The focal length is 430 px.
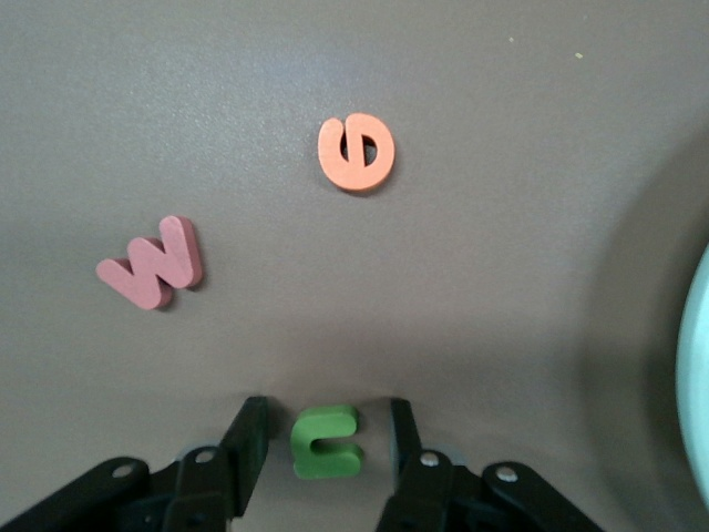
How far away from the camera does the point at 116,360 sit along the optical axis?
15.9 centimetres

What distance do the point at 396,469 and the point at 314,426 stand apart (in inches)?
1.35

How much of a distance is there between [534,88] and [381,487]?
0.152m

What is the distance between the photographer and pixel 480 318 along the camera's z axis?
0.152 m

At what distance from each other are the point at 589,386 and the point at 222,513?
0.127m

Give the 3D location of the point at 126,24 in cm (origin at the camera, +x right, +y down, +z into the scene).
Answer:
(-8.3, -8.7, 15.2)

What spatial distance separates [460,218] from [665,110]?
0.078m

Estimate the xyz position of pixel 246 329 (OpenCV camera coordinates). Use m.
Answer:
(-0.040, 0.023, 0.156)

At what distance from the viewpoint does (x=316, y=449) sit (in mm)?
152

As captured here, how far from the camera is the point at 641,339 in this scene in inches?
5.84

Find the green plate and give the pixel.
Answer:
(696, 378)

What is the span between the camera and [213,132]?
0.502 feet

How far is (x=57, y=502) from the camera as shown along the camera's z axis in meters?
0.098

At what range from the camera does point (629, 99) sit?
14.5 centimetres

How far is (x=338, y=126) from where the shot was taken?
144 millimetres
